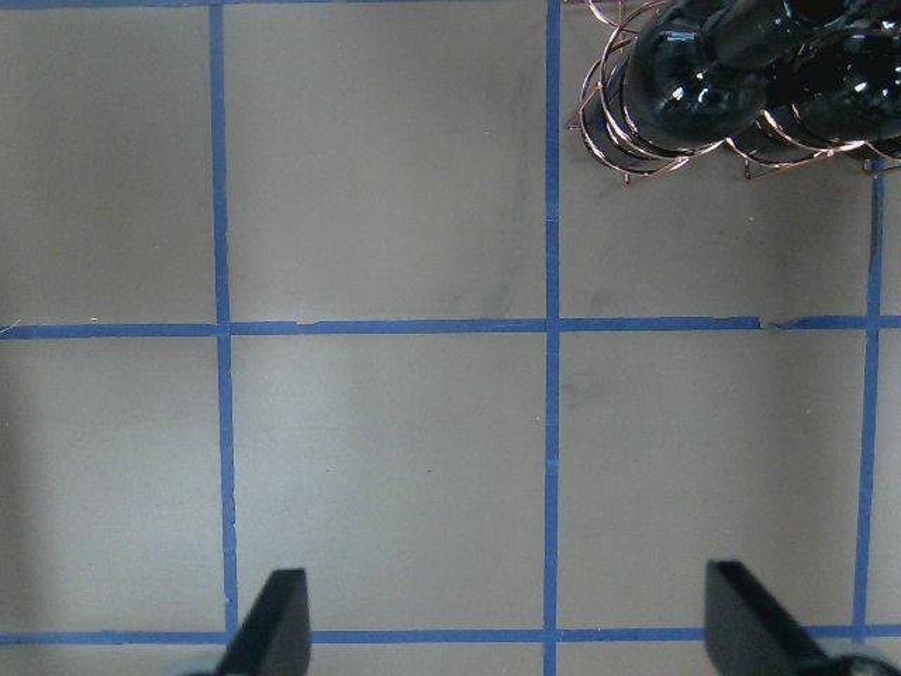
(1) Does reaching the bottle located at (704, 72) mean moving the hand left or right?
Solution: right
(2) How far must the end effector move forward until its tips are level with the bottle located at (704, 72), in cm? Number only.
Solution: 14.6
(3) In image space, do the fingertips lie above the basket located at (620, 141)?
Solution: no
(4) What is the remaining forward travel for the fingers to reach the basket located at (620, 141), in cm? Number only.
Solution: 24.2
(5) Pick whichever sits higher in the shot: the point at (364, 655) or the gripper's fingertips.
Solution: the gripper's fingertips
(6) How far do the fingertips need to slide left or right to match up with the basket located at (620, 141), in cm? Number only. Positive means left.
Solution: -8.6
